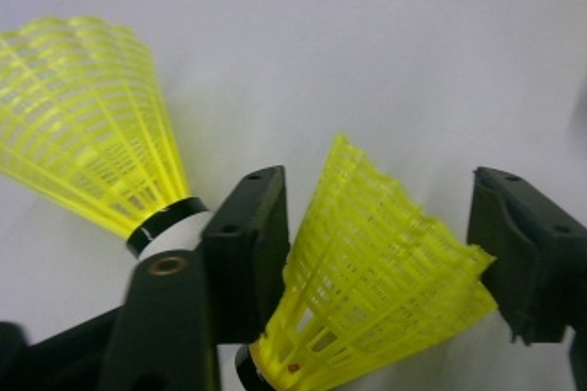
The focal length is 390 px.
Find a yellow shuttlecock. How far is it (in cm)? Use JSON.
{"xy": [75, 135], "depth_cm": 10.9}
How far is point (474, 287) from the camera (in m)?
0.091
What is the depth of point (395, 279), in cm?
8.7
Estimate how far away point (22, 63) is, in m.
0.103
